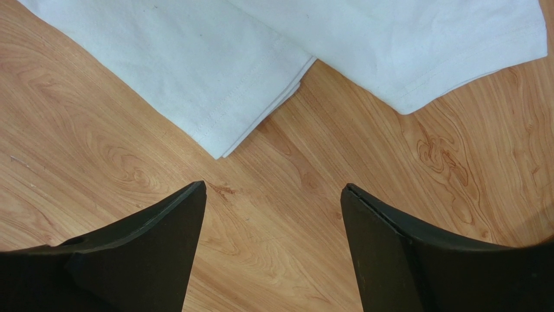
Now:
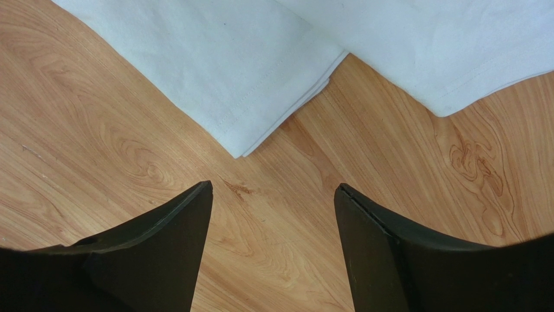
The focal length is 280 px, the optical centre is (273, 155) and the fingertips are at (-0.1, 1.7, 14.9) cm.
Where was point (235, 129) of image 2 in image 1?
[215, 132]
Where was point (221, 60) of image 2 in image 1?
[199, 68]
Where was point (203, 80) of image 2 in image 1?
[183, 87]
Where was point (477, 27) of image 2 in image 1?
[429, 33]
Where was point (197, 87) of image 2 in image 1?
[177, 93]
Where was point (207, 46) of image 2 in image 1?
[185, 56]
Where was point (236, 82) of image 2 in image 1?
[213, 88]
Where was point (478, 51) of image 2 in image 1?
[432, 54]
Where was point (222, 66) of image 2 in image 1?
[200, 74]
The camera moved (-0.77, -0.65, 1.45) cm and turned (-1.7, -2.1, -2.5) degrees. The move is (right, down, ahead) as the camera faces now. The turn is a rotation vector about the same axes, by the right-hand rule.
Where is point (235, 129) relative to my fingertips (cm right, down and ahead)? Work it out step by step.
Match in image 1: (215, 132)
Lens distortion: small
Corrected for the turn = (215, 132) rotated by (1.7, 2.1, 2.5) degrees = (227, 122)
Shift in x = 227 - 235 = -8 px, too small to triangulate
Depth ~ 18.5 cm
Right of the camera = (x - centre x) * depth / focal length = (235 - 273) * 18.5 / 280 = -2.5 cm
Down from the camera = (y - centre y) * depth / focal length = (129 - 155) * 18.5 / 280 = -1.7 cm
From the fingertips = (right, down, depth) - fingertips = (-2.5, -1.7, 18.5) - (-0.1, 1.7, 14.9) = (-2.4, -3.4, 3.6) cm
Between the fingers? no
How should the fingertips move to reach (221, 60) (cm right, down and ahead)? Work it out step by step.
Match in image 1: (199, 68)
Lens distortion: small
Corrected for the turn = (199, 68) rotated by (1.7, 2.1, 2.5) degrees = (213, 57)
Shift in x = 213 - 221 = -8 px, too small to triangulate
Depth ~ 17.0 cm
Right of the camera = (x - centre x) * depth / focal length = (221 - 273) * 17.0 / 280 = -3.2 cm
Down from the camera = (y - centre y) * depth / focal length = (60 - 155) * 17.0 / 280 = -5.8 cm
From the fingertips = (right, down, depth) - fingertips = (-3.2, -5.8, 17.0) - (-0.1, 1.7, 14.9) = (-3.1, -7.5, 2.1) cm
Between the fingers? no
